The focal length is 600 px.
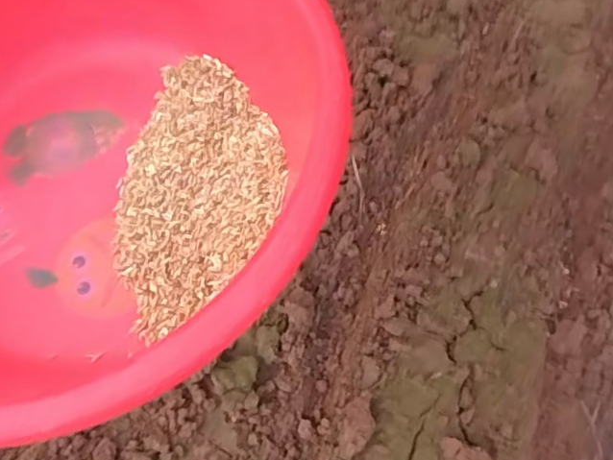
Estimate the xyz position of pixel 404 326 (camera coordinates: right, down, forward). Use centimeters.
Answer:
(8.5, 8.3, 53.2)

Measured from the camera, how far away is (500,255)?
1.936 ft

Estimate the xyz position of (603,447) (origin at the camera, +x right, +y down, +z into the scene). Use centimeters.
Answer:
(23.5, 17.1, 49.0)

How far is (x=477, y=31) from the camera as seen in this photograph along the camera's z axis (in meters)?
0.799

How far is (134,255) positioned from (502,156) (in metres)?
0.486

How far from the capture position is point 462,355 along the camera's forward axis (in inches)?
20.88

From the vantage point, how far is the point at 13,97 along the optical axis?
0.331m

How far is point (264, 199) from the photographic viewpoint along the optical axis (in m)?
0.287

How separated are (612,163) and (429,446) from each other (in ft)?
1.266

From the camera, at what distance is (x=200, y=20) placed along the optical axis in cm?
33.0

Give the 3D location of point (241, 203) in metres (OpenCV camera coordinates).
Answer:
(-0.032, -0.014, 0.288)

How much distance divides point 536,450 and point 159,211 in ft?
1.249

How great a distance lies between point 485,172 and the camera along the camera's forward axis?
642 millimetres

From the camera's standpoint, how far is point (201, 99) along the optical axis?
1.063 ft

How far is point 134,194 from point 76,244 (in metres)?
0.039

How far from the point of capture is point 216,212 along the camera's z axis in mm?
292

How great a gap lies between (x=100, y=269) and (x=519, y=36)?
0.661 metres

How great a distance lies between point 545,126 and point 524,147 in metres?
0.039
